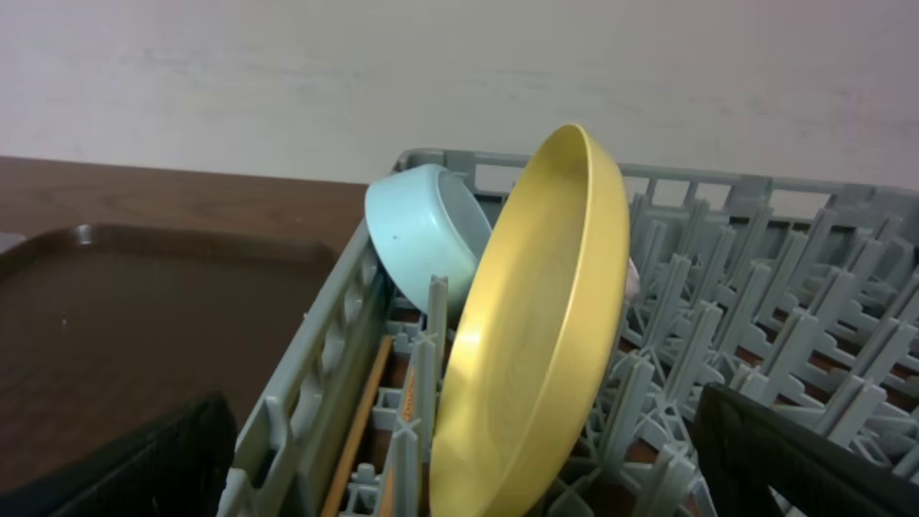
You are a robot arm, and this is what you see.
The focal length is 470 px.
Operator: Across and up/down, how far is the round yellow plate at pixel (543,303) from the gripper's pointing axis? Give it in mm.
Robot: Right by 46 mm; down by 56 mm
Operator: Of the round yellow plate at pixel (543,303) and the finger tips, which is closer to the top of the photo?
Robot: The round yellow plate at pixel (543,303)
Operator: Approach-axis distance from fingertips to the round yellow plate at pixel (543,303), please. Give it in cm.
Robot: 14.5 cm
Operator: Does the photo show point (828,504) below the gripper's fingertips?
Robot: Yes
